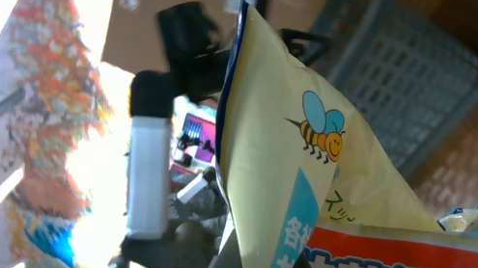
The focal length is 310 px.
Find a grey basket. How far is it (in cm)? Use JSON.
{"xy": [408, 75], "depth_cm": 51.3}
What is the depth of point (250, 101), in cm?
8.9
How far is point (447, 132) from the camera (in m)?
0.596
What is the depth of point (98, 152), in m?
2.671
